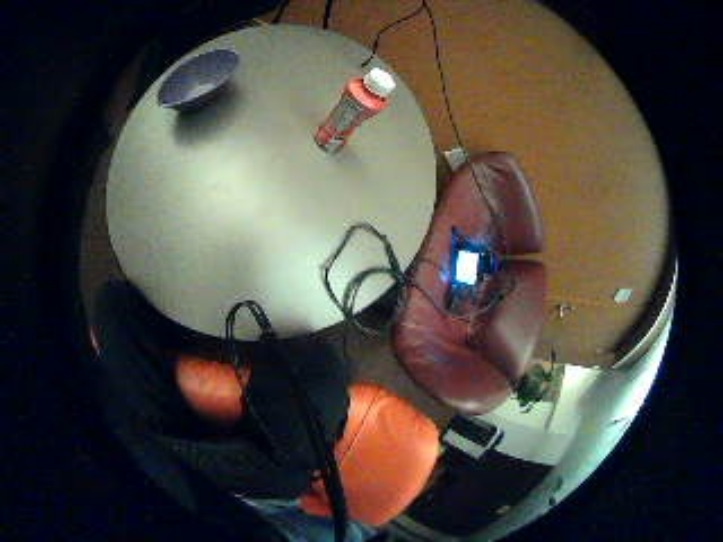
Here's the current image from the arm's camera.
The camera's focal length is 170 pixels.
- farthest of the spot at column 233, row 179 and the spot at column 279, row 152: The spot at column 279, row 152.
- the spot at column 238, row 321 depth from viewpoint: 0.24 m.
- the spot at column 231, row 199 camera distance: 0.22 m.
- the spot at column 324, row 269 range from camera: 0.32 m.
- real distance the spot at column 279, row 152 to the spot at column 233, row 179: 0.10 m.
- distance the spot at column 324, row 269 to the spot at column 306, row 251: 0.05 m.
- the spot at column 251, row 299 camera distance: 0.25 m.
